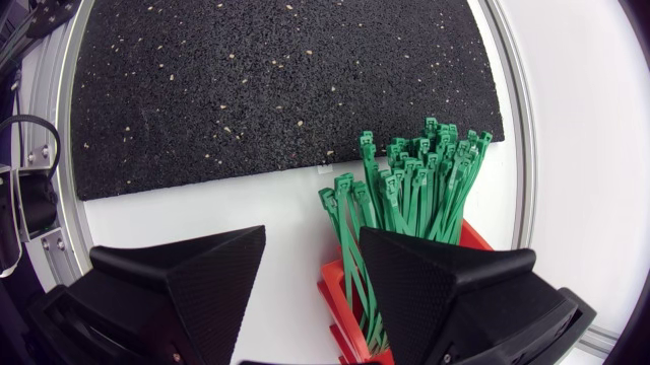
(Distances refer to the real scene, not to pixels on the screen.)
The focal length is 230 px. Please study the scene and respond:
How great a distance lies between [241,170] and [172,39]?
152 millimetres

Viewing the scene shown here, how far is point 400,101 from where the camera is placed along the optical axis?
0.226 m

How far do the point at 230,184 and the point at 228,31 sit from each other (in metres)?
0.145

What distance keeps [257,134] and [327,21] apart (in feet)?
0.453

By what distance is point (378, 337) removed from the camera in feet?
0.613

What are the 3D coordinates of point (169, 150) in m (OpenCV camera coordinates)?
(-0.129, -0.018, 0.174)

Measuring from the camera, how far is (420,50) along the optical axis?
233 millimetres

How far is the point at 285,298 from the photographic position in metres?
0.217

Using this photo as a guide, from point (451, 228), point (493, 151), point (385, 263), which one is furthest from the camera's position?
point (493, 151)

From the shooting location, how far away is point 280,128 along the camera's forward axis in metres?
0.198

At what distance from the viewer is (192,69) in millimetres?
175

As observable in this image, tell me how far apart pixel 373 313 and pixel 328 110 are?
19.0cm

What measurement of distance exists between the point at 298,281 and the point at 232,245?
167 mm

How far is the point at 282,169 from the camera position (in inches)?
7.88

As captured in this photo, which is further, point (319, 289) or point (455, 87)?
point (455, 87)

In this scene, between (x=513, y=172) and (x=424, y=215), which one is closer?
(x=424, y=215)

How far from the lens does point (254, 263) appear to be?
3.89 inches

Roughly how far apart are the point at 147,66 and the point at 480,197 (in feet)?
1.482

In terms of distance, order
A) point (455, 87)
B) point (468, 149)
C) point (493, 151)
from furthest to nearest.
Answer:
point (493, 151) → point (455, 87) → point (468, 149)

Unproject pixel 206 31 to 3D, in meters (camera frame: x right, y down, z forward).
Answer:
(-0.105, -0.134, 0.175)

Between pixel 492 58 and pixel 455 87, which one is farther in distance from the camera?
pixel 492 58

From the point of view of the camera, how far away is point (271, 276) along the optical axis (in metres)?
0.212

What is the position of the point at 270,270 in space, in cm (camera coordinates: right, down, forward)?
(-4.4, 9.8, 21.1)
